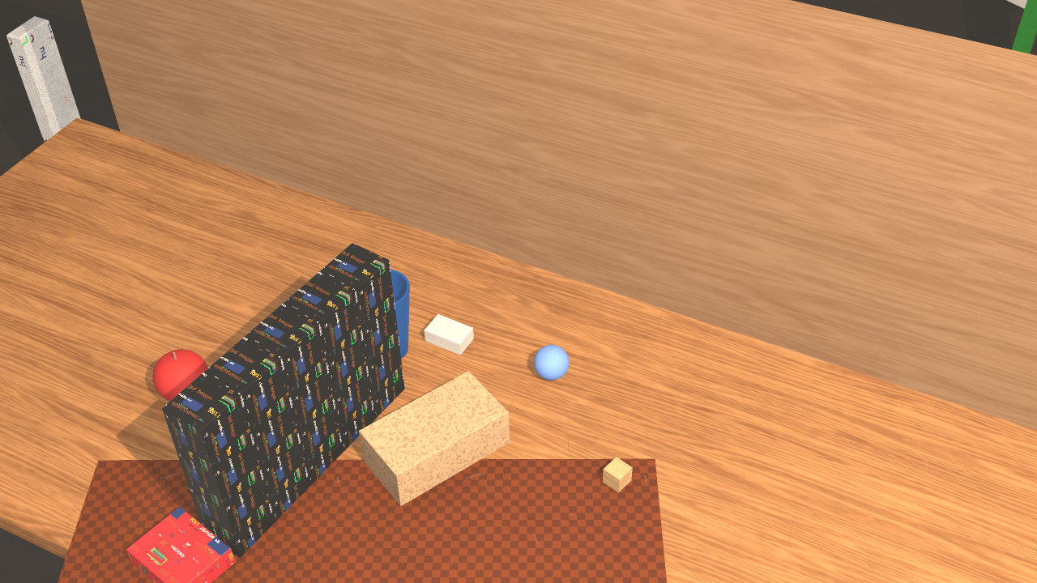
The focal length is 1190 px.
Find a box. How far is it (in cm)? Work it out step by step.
Position in the image: (288, 397)
Endpoints: (190, 493), (392, 291)
Apparent span = sqrt((392 - 190)**2 + (493 - 291)**2) = 286 px
Real span ~ 30.2 cm
Depth = focal length * real span / apparent span = 1190 * 30.2 / 286 = 125.7 cm
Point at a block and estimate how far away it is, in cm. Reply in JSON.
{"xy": [617, 474], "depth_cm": 131.3}
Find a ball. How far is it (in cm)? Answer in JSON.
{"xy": [551, 362], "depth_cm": 141.8}
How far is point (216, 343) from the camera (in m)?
1.500
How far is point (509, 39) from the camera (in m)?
1.479
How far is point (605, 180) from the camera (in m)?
1.556
